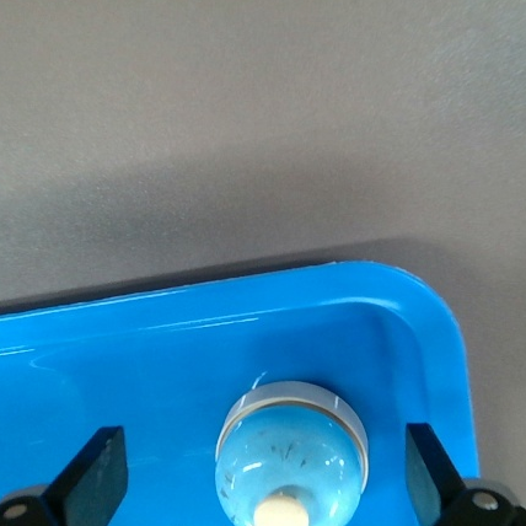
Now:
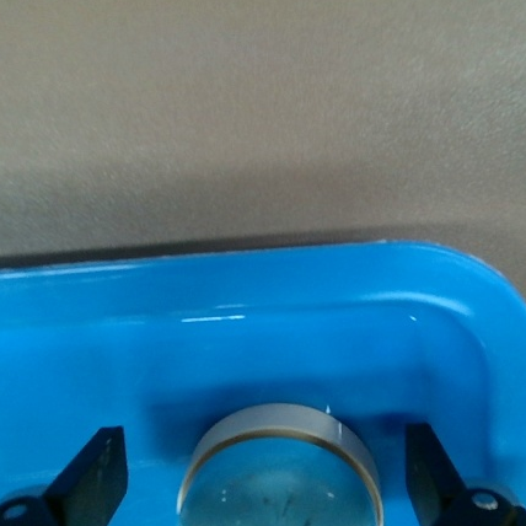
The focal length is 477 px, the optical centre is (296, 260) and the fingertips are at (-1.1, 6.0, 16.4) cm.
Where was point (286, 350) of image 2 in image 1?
[282, 342]
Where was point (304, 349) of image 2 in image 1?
[295, 340]
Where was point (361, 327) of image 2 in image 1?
[335, 321]
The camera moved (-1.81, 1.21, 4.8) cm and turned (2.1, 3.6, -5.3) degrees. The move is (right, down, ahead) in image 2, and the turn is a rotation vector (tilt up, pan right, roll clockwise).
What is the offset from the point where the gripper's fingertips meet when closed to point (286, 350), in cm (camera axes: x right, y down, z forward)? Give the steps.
In image 1: (282, 342)
Lens distortion: small
Without the rotation = (282, 342) rotated by (-2.1, -3.6, 5.3) degrees = (243, 357)
Disparity in x = 243 − 286 = -43 px
Pixels from centre = 243 − 296 = -53 px
Depth = (focal length × move right − pixels from centre × move ahead) ÷ disparity = (477 × (-1.81) − (-53) × 4.8) ÷ (-43) = (-863.37 − (-254.4)) ÷ (-43) = -608.97 ÷ (-43) = 14.2 cm
Right of the camera = (x − centre x) × depth ÷ focal length = (286 − 296) × 14.2 ÷ 477 = -0.3 cm
Down from the camera = (y − centre y) × depth ÷ focal length = (350 − 260) × 14.2 ÷ 477 = 2.7 cm
Offset = (right, down, depth) − fingertips = (-0.3, 2.7, 14.2) − (-1.1, 6.0, 16.4) = (0.8, -3.3, -2.2) cm
Would the fingertips close on that exact spot? no
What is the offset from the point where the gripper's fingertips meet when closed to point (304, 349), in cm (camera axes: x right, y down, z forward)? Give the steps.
In image 1: (295, 340)
Lens distortion: small
Without the rotation = (295, 340) rotated by (-2.1, -3.6, 5.3) degrees = (257, 356)
Disparity in x = 257 − 304 = -47 px
Pixels from centre = 257 − 296 = -39 px
Depth = (focal length × move right − pixels from centre × move ahead) ÷ disparity = (477 × (-1.81) − (-39) × 4.8) ÷ (-47) = (-863.37 − (-187.2)) ÷ (-47) = -676.17 ÷ (-47) = 14.4 cm
Right of the camera = (x − centre x) × depth ÷ focal length = (304 − 296) × 14.4 ÷ 477 = 0.2 cm
Down from the camera = (y − centre y) × depth ÷ focal length = (349 − 260) × 14.4 ÷ 477 = 2.7 cm
Offset = (right, down, depth) − fingertips = (0.2, 2.7, 14.4) − (-1.1, 6.0, 16.4) = (1.3, -3.3, -2.0) cm
Would the fingertips close on that exact spot? no
